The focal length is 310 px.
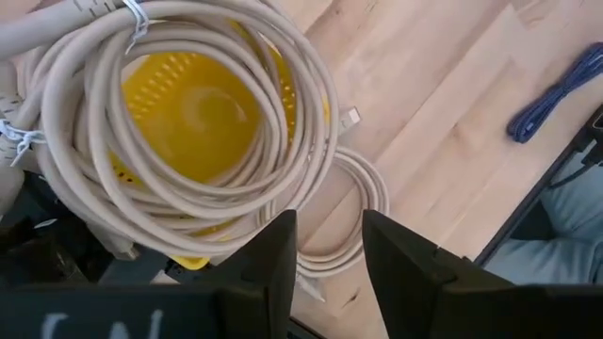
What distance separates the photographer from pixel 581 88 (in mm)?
379

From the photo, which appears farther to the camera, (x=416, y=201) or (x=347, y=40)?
(x=416, y=201)

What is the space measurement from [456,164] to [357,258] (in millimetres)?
158

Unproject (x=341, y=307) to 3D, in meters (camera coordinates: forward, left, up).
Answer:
(0.348, -0.043, -0.155)

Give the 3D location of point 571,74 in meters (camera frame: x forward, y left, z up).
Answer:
(0.361, -0.319, 0.116)

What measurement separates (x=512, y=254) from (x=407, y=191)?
23.4cm

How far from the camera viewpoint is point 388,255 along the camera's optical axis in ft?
0.269

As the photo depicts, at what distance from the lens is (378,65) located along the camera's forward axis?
304mm

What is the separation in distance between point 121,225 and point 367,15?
0.898 feet

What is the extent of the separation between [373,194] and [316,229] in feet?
0.237

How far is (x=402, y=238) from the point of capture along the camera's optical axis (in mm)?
81

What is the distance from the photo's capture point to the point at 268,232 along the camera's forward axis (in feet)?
0.280

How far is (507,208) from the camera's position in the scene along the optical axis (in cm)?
38.7

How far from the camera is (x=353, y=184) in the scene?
1.056 feet

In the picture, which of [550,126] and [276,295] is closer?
[276,295]

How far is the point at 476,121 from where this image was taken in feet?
1.141

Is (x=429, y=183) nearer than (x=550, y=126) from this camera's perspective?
Yes

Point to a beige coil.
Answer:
[188,112]
